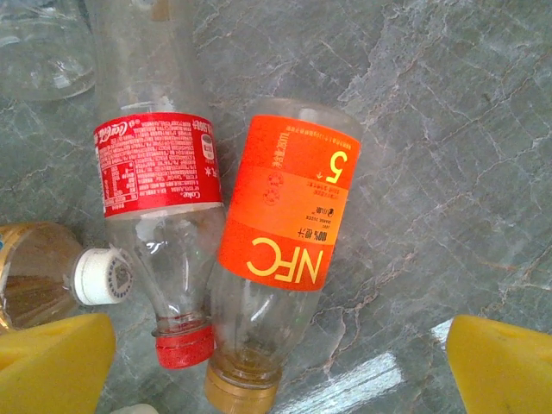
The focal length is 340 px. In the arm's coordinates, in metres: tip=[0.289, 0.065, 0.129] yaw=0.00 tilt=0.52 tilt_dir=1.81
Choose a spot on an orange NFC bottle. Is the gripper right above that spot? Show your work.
Orange NFC bottle: pixel (302, 151)
Where the gripper would land: (298, 287)
Offset right in the image ≈ 0.003 m
Offset up in the image ≈ 0.061 m
Image right, in the arm's axes = (cos(yaw), sin(yaw)) = (cos(0.00), sin(0.00)) = (1.000, 0.000)
Image up, in the arm's axes = (-sin(yaw), cos(yaw)) = (0.000, 1.000)
Move = offset right * image right + offset up * image up = 0.003 * (1.000, 0.000) + 0.061 * (0.000, 1.000) = (0.003, 0.061) m
New position = tip + move = (0.289, 0.065) + (0.003, 0.061) = (0.292, 0.126) m
Length of the move = sqrt(0.003^2 + 0.061^2) = 0.061 m
Lined up (within 0.02 m)? 0.061 >= 0.02, so no
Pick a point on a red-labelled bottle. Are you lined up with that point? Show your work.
Red-labelled bottle: pixel (153, 138)
Where the gripper would land: (298, 287)
Offset right in the image ≈ -0.067 m
Offset up in the image ≈ 0.070 m
Image right, in the arm's axes = (cos(yaw), sin(yaw)) = (cos(0.00), sin(0.00)) = (1.000, 0.000)
Image up, in the arm's axes = (-sin(yaw), cos(yaw)) = (0.000, 1.000)
Move = offset right * image right + offset up * image up = -0.067 * (1.000, 0.000) + 0.070 * (0.000, 1.000) = (-0.067, 0.070) m
New position = tip + move = (0.289, 0.065) + (-0.067, 0.070) = (0.222, 0.135) m
Length of the move = sqrt((-0.067)^2 + 0.070^2) = 0.097 m
Lined up (within 0.02 m)? 0.097 >= 0.02, so no
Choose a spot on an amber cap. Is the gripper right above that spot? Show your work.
Amber cap: pixel (230, 398)
Where the gripper would land: (298, 287)
Offset right in the image ≈ -0.035 m
Offset up in the image ≈ -0.057 m
Image right, in the arm's axes = (cos(yaw), sin(yaw)) = (cos(0.00), sin(0.00)) = (1.000, 0.000)
Image up, in the arm's axes = (-sin(yaw), cos(yaw)) = (0.000, 1.000)
Move = offset right * image right + offset up * image up = -0.035 * (1.000, 0.000) + (-0.057) * (0.000, 1.000) = (-0.035, -0.057) m
New position = tip + move = (0.289, 0.065) + (-0.035, -0.057) = (0.254, 0.008) m
Length of the move = sqrt((-0.035)^2 + (-0.057)^2) = 0.067 m
Lined up (within 0.02 m)? 0.067 >= 0.02, so no
